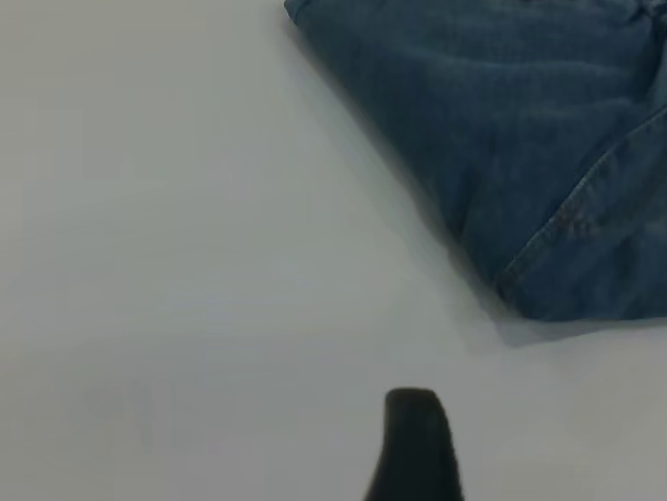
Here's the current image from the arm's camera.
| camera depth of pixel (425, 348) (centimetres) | 47 |
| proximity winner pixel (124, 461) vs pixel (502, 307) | pixel (124, 461) |
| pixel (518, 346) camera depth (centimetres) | 48 |
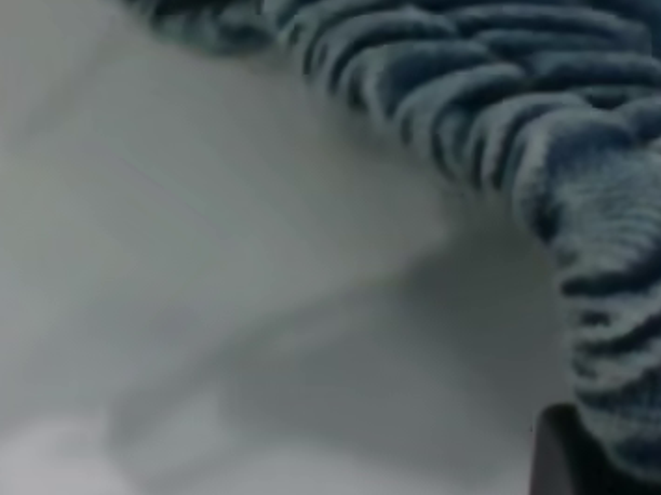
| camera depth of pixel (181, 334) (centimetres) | 27 |
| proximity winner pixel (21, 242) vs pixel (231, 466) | pixel (21, 242) |
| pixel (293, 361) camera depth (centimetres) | 29 |
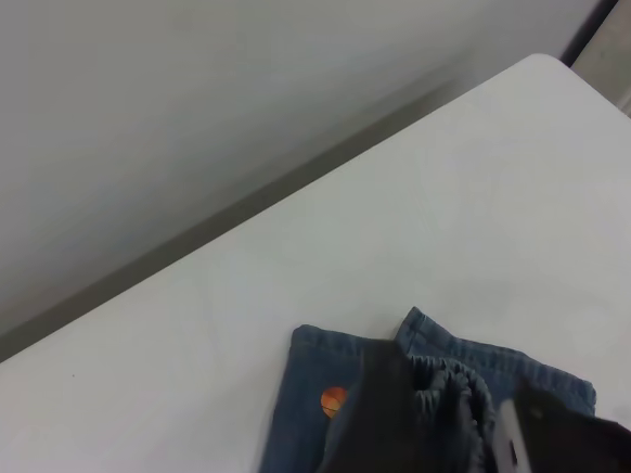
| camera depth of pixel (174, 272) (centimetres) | 53 |
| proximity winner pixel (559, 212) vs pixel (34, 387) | pixel (34, 387) |
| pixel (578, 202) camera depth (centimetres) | 67 |
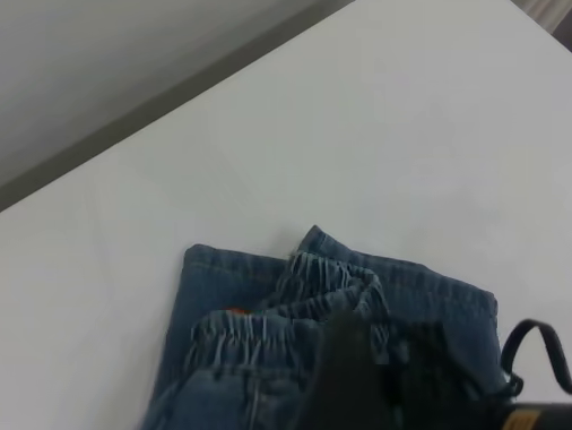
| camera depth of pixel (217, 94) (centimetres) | 59 |
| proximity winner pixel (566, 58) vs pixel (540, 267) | pixel (540, 267) |
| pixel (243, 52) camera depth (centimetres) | 72 |
